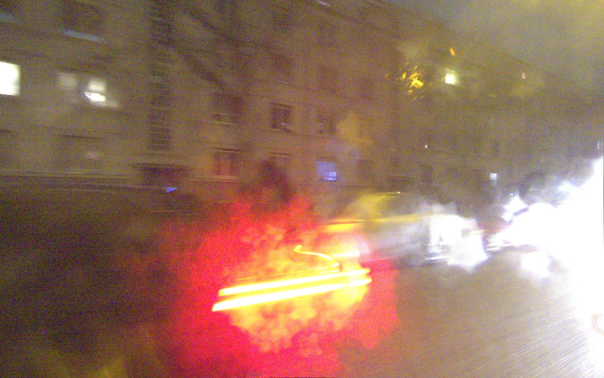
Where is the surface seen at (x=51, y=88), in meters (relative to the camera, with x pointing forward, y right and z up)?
(13.89, -11.34, 4.43)

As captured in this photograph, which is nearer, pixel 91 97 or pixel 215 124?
pixel 91 97

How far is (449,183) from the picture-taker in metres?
28.4

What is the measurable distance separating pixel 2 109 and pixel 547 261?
1961 cm

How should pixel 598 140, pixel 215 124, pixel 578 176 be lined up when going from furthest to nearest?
1. pixel 578 176
2. pixel 598 140
3. pixel 215 124

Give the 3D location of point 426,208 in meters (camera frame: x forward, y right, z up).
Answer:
(6.97, 2.74, -0.36)

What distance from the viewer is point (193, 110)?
55.7 ft

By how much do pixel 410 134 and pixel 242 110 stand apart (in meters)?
19.5

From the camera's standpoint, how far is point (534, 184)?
87.8ft

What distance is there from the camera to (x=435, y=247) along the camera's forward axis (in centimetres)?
688

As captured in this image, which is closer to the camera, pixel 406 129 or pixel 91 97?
pixel 91 97

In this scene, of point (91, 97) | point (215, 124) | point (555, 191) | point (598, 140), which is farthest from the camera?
point (555, 191)

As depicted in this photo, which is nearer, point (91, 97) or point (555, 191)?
point (91, 97)

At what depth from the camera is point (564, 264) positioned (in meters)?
6.36

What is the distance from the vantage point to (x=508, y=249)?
27.5 ft

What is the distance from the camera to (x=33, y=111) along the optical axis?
1355cm

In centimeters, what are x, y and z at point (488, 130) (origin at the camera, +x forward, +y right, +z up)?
(3184, 1896, 604)

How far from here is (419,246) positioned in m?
6.64

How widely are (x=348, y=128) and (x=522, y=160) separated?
81.9 ft

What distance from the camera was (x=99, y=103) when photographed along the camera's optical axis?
48.4ft

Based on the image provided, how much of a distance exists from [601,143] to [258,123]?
883 inches

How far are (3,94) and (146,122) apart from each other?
5411 mm

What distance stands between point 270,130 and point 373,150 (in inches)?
342
